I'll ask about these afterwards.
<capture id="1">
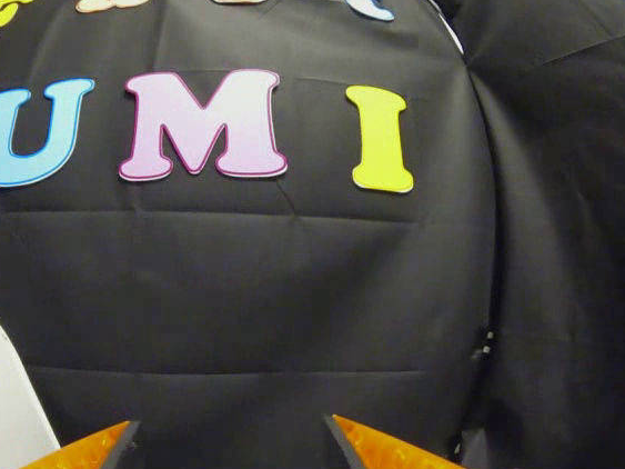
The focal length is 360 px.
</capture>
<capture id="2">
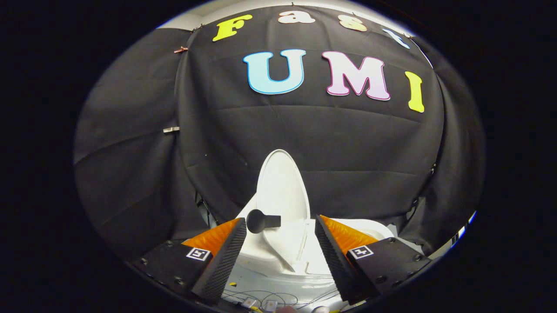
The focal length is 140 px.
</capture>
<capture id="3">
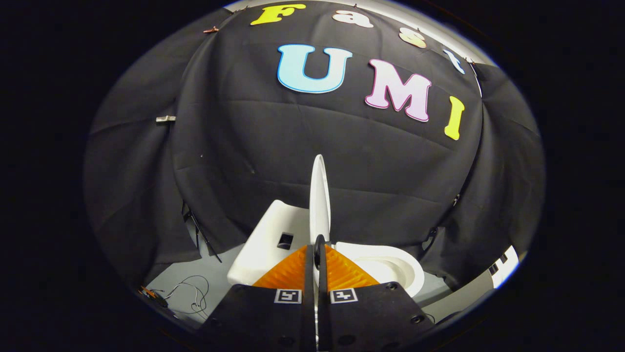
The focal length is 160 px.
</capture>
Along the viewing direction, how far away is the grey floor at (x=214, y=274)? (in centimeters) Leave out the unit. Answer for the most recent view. 63.6
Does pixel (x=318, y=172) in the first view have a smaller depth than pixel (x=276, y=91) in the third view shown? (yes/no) no
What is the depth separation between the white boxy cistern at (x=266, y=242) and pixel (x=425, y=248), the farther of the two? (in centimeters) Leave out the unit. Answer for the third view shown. 70.0
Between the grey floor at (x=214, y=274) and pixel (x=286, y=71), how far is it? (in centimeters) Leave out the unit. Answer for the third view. 126.2
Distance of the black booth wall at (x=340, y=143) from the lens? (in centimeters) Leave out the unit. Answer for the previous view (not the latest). 71.6
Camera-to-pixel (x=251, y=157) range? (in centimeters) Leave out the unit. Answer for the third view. 69.3
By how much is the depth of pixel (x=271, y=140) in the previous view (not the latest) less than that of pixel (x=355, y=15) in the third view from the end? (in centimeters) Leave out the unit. 18.1
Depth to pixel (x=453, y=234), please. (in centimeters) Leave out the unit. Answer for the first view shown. 89.3
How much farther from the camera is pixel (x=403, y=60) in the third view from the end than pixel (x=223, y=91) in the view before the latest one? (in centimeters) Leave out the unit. 27.1
